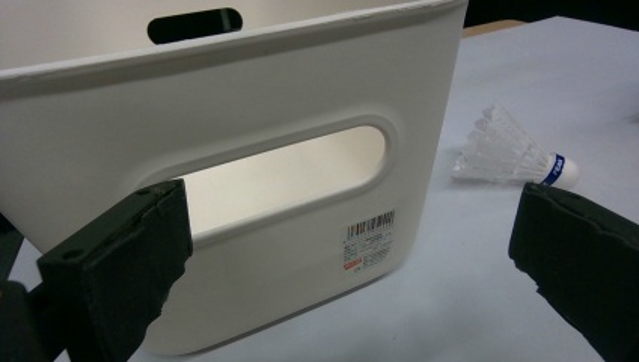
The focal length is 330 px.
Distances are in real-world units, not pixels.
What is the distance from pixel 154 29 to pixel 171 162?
246 millimetres

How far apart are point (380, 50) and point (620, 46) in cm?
56.2

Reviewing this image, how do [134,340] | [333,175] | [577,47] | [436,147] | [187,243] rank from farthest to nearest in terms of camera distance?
[577,47] > [333,175] > [436,147] > [187,243] > [134,340]

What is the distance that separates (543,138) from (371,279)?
0.232 metres

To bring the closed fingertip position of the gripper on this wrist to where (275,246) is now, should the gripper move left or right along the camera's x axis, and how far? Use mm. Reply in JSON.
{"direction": "left", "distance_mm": 28}

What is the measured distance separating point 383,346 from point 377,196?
0.081m

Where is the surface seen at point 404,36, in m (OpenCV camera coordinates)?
(0.027, -0.046, 0.104)

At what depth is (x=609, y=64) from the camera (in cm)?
41.7

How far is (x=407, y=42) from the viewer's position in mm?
106

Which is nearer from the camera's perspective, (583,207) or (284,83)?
(583,207)

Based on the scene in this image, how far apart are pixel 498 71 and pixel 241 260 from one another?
42.7 centimetres

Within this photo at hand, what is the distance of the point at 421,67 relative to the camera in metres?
0.115

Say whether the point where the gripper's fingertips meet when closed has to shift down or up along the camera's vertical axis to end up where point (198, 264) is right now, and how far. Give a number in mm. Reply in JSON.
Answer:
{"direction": "down", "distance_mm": 25}

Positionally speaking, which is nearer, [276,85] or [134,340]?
[134,340]

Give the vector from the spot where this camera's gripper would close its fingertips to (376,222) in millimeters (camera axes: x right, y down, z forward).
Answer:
(17, 12, 43)

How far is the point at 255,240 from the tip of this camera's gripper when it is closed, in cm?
4.2

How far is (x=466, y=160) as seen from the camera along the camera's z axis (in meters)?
0.258

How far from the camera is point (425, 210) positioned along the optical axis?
0.782 ft

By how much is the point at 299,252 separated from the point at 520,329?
0.124 m

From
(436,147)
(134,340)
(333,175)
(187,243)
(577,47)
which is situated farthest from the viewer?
(577,47)

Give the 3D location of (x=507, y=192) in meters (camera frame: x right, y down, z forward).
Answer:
(0.143, 0.008, 0.248)

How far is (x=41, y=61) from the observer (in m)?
0.178

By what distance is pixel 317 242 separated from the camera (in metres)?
0.146

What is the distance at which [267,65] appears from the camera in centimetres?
9.1

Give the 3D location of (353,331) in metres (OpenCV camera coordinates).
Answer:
(0.018, 0.080, 0.174)

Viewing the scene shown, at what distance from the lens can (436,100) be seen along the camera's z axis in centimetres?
12.8

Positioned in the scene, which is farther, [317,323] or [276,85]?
[317,323]
